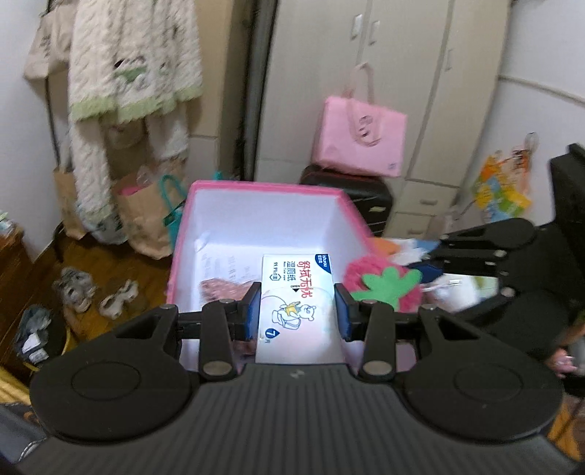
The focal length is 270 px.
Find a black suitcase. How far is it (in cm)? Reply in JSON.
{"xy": [370, 195], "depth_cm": 95.7}
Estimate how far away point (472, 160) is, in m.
1.12
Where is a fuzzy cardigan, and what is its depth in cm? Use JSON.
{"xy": [135, 61], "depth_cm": 56.3}
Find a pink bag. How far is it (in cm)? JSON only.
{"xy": [362, 137], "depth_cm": 93.2}
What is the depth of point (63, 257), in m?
1.03
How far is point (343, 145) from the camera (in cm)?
93.3
